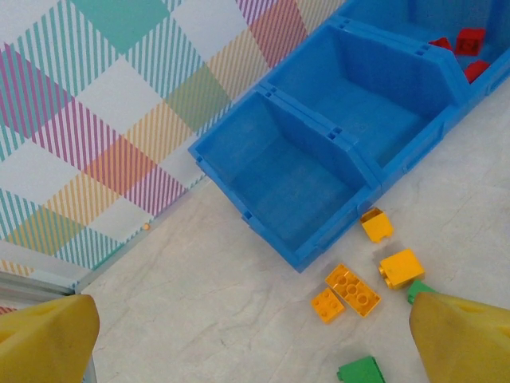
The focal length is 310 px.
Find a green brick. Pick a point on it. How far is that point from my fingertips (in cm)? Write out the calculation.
Where the fingertips would meet: pixel (253, 311), depth ≈ 9.3 cm
Green brick: pixel (363, 370), depth ≈ 33.0 cm
Forward = object depth - fingertip depth = 33.0 - 9.3 = 23.7 cm
Right of the fingertips ≈ 12.0 cm
Down from the fingertips ≈ 15.4 cm
Total distance = √(forward² + right² + down²) = √(23.7² + 12.0² + 15.4²) = 30.7 cm
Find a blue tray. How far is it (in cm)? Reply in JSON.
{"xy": [343, 119], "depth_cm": 52.1}
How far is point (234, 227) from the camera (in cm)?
52.5
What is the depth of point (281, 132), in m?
0.546
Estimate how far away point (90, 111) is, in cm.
45.0
